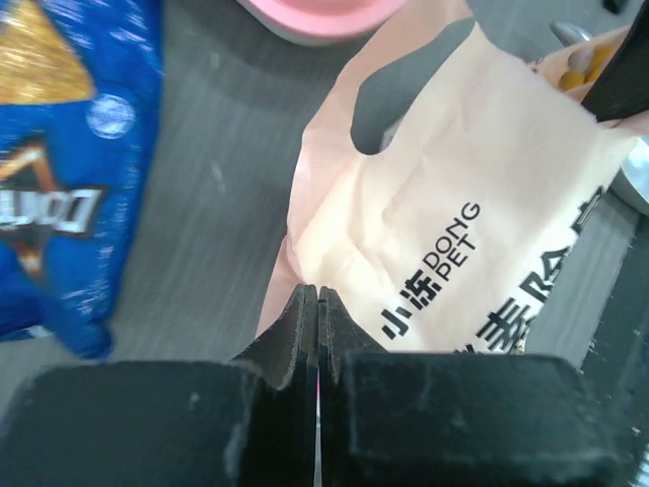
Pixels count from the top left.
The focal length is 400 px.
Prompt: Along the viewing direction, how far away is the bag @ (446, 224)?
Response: 16.2 cm.

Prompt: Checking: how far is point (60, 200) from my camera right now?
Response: 27.1 cm.

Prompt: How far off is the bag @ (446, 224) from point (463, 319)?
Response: 3.9 cm.

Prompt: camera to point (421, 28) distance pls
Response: 15.1 cm.

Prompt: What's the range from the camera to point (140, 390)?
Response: 3.3 cm.

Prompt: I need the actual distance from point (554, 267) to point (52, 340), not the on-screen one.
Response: 33.3 cm.

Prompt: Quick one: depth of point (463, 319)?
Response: 16.0 cm.

